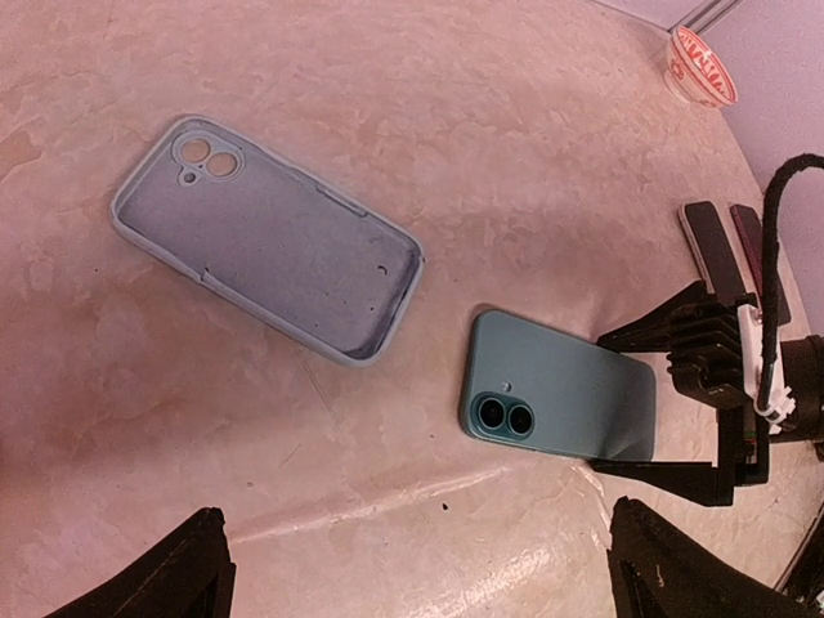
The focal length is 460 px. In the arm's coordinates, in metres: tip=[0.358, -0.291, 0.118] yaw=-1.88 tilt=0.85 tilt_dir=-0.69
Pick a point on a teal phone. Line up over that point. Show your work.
Teal phone: at (547, 392)
Spot straight below the gripper: (323, 495)
Offset right in the picture ≈ 0.122 m
Offset up in the picture ≈ 0.051 m
Picture right, in the arm's axes = (cos(yaw), sin(yaw)) = (cos(-1.88), sin(-1.88)) = (-0.304, -0.953)
Picture up, in the arm's axes = (-sin(yaw), cos(yaw)) = (0.953, -0.304)
Move = offset right * picture right + offset up * picture up = 0.122 * (-0.304, -0.953) + 0.051 * (0.953, -0.304) = (0.012, -0.132) m
Target = tip + move = (0.358, -0.291) + (0.012, -0.132) = (0.370, -0.423) m
Length of the move = sqrt(0.012^2 + (-0.132)^2) = 0.133 m
Lined up before the move (within 0.02 m)? 0.133 >= 0.02, so no
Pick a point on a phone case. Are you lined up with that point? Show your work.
Phone case: at (222, 209)
Spot straight below the gripper: (323, 495)
Offset right in the picture ≈ -0.057 m
Offset up in the picture ≈ 0.133 m
Picture right, in the arm's axes = (cos(yaw), sin(yaw)) = (cos(-1.88), sin(-1.88)) = (-0.304, -0.953)
Picture up, in the arm's axes = (-sin(yaw), cos(yaw)) = (0.953, -0.304)
Move = offset right * picture right + offset up * picture up = -0.057 * (-0.304, -0.953) + 0.133 * (0.953, -0.304) = (0.144, 0.014) m
Target = tip + move = (0.358, -0.291) + (0.144, 0.014) = (0.502, -0.277) m
Length of the move = sqrt(0.144^2 + 0.014^2) = 0.145 m
Lined up (within 0.02 m)? 0.145 >= 0.02, so no
